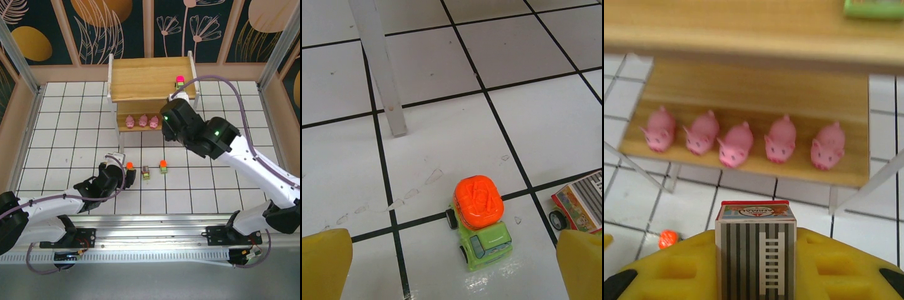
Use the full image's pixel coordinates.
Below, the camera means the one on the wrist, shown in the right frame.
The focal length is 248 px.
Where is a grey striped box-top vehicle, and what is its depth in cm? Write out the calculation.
Location: (756, 240)
Opposite edges: (715, 250), (795, 250)
Size in pixels = 795 - 715 = 80 px
Real size: about 2.5 cm
Distance from the camera = focal length * real size / size in pixels = 248 * 2.5 / 80 = 7.8 cm
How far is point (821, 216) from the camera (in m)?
0.402
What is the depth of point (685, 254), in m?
0.071
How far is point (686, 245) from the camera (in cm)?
7.7
